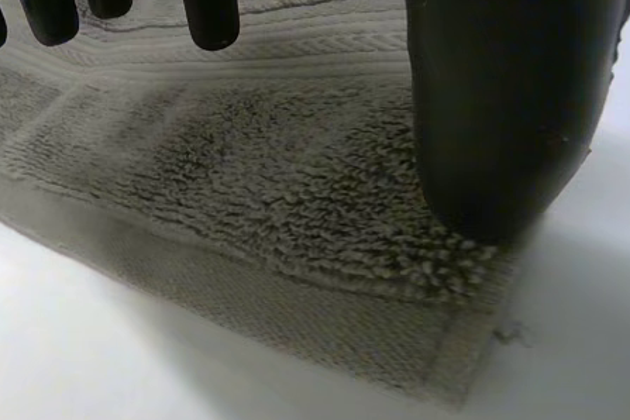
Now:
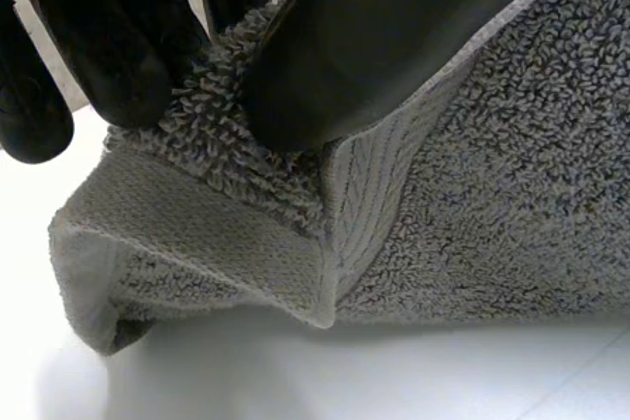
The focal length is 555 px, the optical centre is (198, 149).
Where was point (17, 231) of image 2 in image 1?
out of view
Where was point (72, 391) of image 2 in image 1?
out of view
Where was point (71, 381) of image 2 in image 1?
out of view
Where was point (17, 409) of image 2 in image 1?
out of view
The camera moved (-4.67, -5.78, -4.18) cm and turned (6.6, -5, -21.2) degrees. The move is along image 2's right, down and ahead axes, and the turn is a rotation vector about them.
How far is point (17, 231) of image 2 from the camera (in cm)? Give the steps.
Same point in image 1: out of view, so can't triangulate
Estimated depth ≈ 43.0 cm
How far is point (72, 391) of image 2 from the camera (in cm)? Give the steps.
Same point in image 1: out of view, so can't triangulate
Estimated depth ≈ 26.6 cm
